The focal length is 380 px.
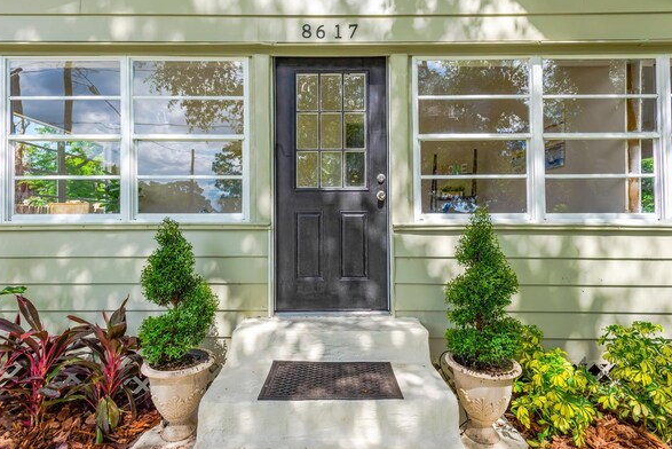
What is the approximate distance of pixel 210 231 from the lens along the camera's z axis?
281 cm

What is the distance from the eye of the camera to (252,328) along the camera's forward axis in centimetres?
258

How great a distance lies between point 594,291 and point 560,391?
3.38 feet

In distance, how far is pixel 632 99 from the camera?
294cm

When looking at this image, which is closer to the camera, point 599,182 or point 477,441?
point 477,441

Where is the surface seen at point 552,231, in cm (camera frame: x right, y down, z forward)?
(161, 5, 282)

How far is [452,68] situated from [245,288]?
7.61 feet

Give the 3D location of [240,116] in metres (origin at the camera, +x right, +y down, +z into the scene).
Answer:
(-0.74, -0.84, 2.92)

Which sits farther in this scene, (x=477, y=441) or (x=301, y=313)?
(x=301, y=313)

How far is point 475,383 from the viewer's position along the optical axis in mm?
2131

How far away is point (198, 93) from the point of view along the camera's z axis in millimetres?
2928

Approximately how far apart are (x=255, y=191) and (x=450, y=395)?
6.08ft

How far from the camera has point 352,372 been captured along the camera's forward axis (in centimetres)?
226

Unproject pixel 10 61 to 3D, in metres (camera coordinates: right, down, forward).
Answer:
(-2.48, -1.25, 2.84)

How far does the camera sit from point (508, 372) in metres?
2.15

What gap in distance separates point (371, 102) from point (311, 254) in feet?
4.14

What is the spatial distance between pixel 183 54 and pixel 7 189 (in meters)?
1.70

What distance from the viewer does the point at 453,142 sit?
295 cm

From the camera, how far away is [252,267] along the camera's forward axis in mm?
2811

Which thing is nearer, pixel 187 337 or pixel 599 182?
pixel 187 337

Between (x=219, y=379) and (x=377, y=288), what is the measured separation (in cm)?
129
